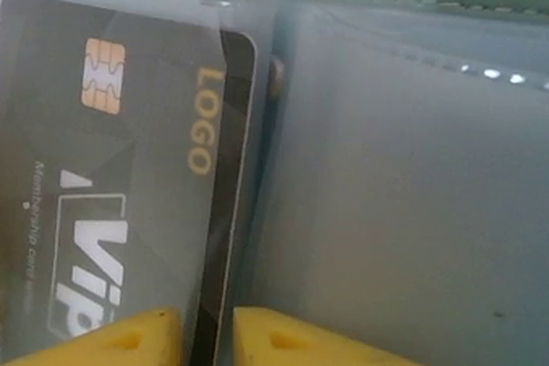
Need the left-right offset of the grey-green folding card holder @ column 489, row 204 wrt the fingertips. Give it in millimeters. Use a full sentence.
In the left-right direction, the grey-green folding card holder @ column 489, row 204 is displaced from the claw by 32 millimeters right.
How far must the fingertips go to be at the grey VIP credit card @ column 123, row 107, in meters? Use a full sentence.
From the end effector fingertips to the grey VIP credit card @ column 123, row 107 it is 0.037 meters.
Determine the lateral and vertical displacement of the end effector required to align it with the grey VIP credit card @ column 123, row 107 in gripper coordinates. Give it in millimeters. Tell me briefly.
Go 13 millimeters left and 27 millimeters up.
